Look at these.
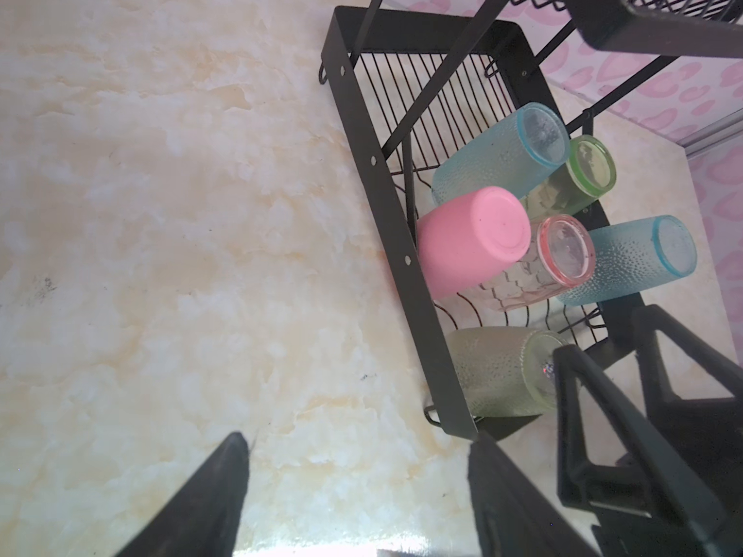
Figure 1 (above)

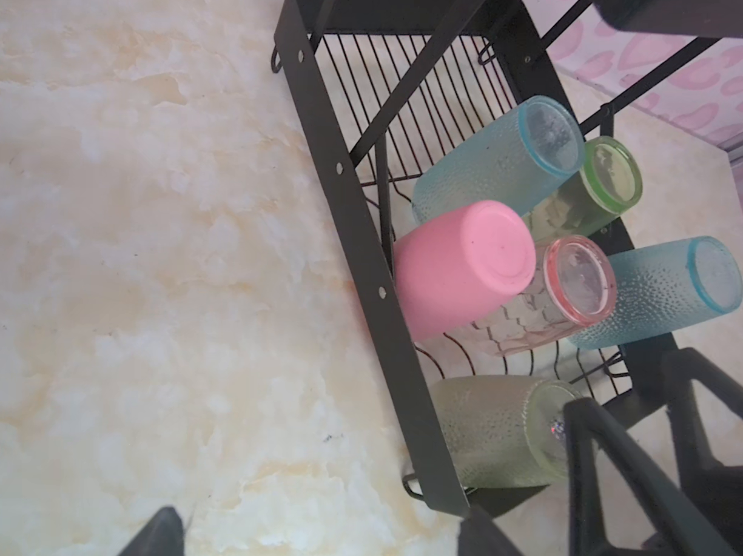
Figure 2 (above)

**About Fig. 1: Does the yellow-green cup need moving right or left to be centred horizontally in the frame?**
left

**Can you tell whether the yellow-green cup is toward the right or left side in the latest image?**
right

